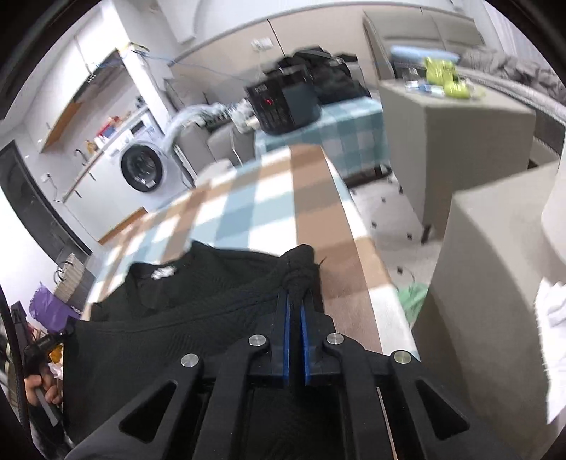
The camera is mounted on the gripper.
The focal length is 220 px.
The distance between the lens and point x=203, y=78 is 1.637 meters.
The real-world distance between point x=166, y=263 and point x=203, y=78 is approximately 2.285 meters.
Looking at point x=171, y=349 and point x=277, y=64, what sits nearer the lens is point x=171, y=349.
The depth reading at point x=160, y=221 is 0.479 meters.
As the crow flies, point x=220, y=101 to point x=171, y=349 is 2.379 meters.
